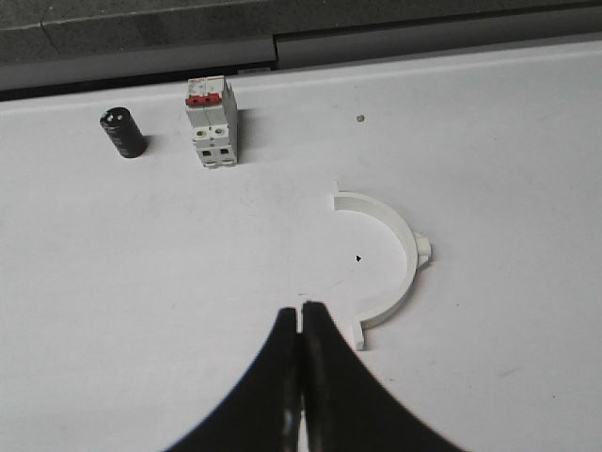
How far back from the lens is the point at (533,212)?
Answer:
16.1 in
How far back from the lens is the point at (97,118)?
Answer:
20.9 in
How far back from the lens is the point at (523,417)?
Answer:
12.6 in
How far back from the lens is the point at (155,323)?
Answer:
15.2 in
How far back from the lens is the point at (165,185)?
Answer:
18.4 in
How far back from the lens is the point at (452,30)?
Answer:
20.5 in
